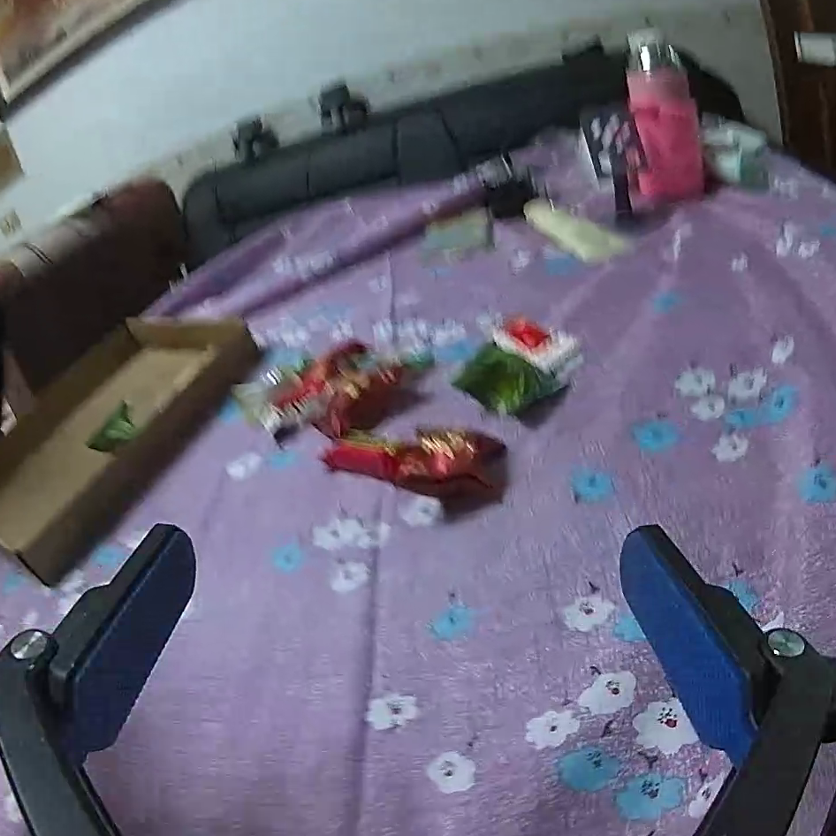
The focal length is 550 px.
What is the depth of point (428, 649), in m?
0.207
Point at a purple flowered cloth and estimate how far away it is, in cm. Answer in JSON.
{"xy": [396, 711], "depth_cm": 18.2}
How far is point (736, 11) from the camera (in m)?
1.280
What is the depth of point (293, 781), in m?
0.161
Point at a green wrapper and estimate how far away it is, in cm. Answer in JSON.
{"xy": [494, 376], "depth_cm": 32.6}
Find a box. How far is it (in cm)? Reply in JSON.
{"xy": [165, 372], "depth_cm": 52.8}
